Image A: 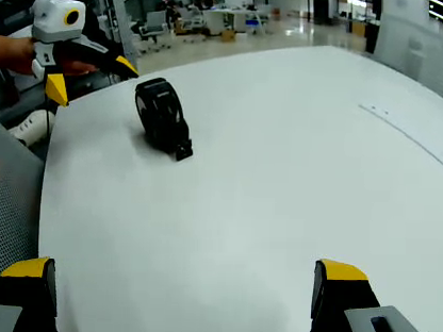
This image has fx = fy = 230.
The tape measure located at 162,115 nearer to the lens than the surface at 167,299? No.
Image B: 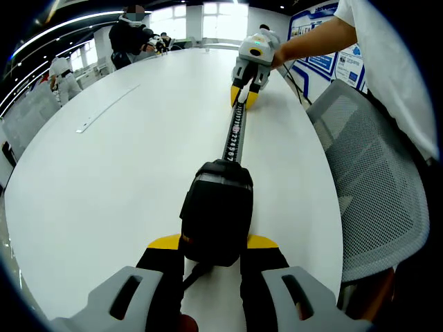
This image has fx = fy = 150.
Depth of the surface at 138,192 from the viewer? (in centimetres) 17.1 cm.
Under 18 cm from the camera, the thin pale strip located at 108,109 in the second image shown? No.
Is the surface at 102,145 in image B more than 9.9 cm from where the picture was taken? Yes.
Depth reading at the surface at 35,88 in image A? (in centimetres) 93.9 cm.
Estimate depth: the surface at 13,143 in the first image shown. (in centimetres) 23.5 cm.
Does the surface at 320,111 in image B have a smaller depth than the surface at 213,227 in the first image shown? No.
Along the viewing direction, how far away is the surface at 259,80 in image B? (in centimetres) 30.6 cm.
